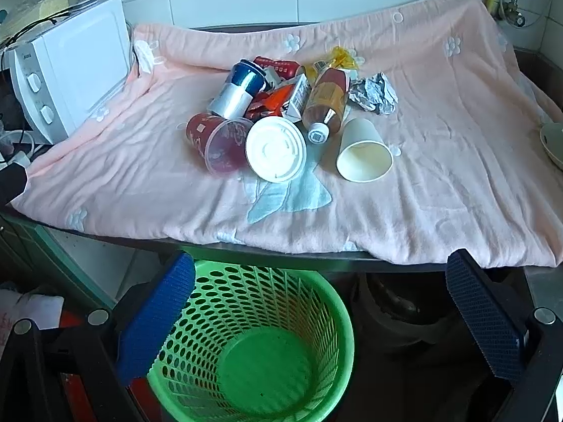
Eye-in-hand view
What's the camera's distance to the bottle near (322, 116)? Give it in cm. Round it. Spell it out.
Forty-nine centimetres.
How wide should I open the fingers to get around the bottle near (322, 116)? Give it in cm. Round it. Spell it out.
Six centimetres.
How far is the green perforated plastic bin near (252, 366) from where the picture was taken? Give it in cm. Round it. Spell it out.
Forty-nine centimetres.
